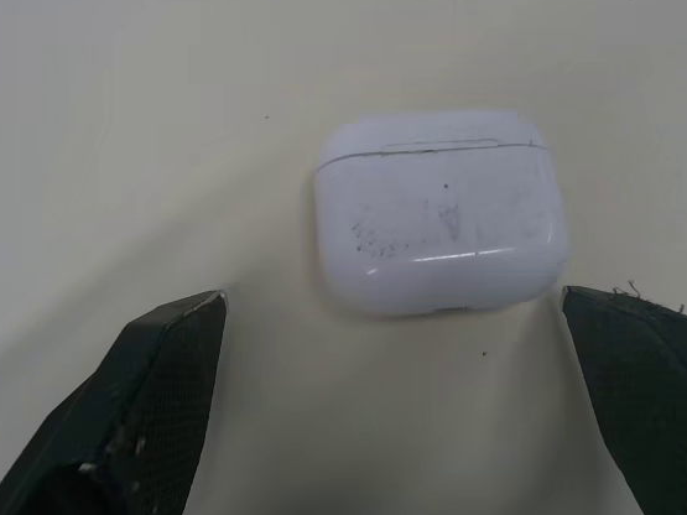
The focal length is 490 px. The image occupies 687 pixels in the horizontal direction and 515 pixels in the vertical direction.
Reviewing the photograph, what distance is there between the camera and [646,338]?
7.1 centimetres

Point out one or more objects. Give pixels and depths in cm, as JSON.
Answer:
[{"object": "white earbud case", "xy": [436, 225], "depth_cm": 8.8}]

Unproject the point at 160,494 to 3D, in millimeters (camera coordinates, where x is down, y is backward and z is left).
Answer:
(33, -67, 25)

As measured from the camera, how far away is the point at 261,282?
0.353 feet

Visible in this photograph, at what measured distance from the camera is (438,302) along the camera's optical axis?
9.1 centimetres

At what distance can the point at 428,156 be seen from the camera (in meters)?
0.09

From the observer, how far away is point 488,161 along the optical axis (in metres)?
0.09

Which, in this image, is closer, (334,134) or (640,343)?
(640,343)

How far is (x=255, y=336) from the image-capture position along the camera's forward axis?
104 mm

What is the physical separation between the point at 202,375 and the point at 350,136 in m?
0.05

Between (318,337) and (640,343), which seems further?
(318,337)

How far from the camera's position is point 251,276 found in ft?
0.35

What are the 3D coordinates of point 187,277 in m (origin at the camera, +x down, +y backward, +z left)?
(0.005, -0.109, 0.034)

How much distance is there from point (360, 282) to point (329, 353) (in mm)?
21

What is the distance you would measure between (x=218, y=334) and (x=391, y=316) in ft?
0.12

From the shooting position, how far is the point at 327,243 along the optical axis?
9.2 centimetres

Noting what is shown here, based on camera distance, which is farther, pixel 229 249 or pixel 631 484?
pixel 229 249
